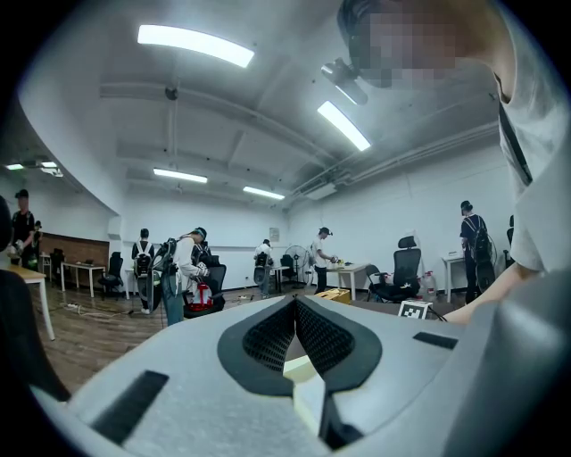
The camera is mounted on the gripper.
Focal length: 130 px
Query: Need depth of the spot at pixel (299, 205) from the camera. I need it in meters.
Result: Roughly 5.179 meters.
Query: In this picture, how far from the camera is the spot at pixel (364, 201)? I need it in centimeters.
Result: Around 323.0 centimeters.
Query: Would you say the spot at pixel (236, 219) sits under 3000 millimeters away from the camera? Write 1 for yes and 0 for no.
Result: 0
